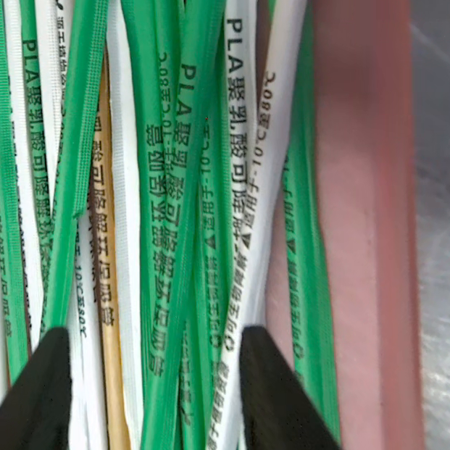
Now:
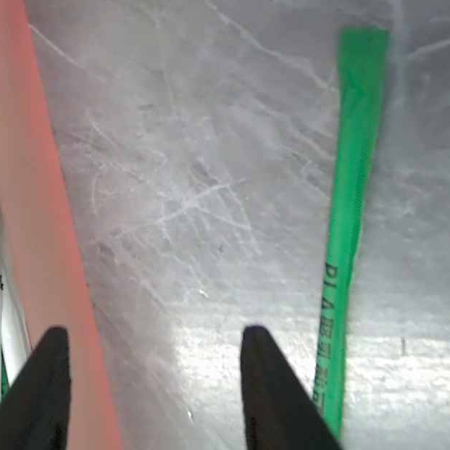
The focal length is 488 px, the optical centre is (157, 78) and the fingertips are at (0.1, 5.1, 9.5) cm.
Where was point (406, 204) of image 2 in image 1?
out of view
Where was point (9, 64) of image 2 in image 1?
[355, 44]
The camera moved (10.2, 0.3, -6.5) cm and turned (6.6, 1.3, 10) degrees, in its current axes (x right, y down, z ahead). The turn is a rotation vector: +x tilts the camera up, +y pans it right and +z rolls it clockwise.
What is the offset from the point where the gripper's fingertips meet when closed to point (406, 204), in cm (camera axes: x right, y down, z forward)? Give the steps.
In image 1: out of view, so can't triangulate
Depth by eye ≈ 14.5 cm
Right of the camera ≈ 7.4 cm
Down from the camera ≈ 3.5 cm
From the fingertips = (right, down, depth) - fingertips = (7.4, 3.5, 14.5) - (0.1, 5.1, 9.5) = (7.3, -1.6, 5.0) cm
Would closing now pinch that exact spot? no
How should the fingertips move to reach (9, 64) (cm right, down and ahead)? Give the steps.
In image 1: (355, 44)
Lens distortion: small
Corrected for the turn = (355, 44) rotated by (-6.6, -1.3, -10) degrees = (337, 68)
Parallax in x = 337 - 9 = 328 px
Pixels from centre = 337 - 157 = 180 px
Depth = (focal length · move right - pixels from centre · move ahead) / parallax = (488 · 10.2 - 180 · (-6.5)) / 328 = (4977.6 - (-1170)) / 328 = 6147.6 / 328 = 18.7 cm
Right of the camera = (x - centre x) · depth / focal length = (9 - 157) · 18.7 / 488 = -5.7 cm
Down from the camera = (y - centre y) · depth / focal length = (64 - 78) · 18.7 / 488 = -0.5 cm
From the fingertips = (right, down, depth) - fingertips = (-5.7, -0.5, 18.7) - (0.1, 5.1, 9.5) = (-5.8, -5.6, 9.2) cm
Would closing now pinch that exact spot? no
